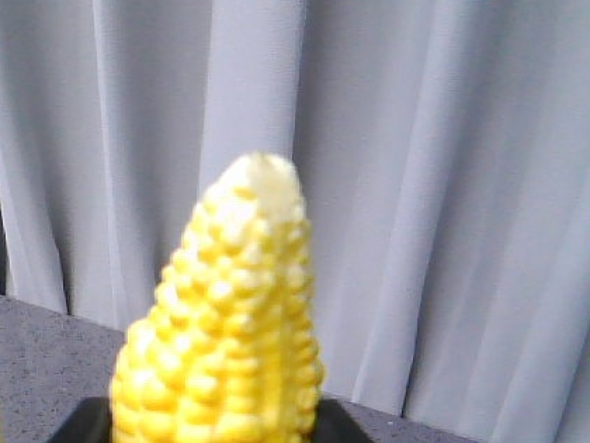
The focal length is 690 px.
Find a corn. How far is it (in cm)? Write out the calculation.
Pixel: (214, 390)
Edge pixels: (109, 391), (317, 399)
Apparent size = sqrt((317 - 109)^2 + (399 - 391)^2) = 208 px
Real size: about 3.1 cm
Depth = focal length * real size / apparent size = 690 * 3.1 / 208 = 10.3 cm
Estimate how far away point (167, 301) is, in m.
0.102
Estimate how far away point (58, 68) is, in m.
0.633
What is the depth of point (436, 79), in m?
0.494
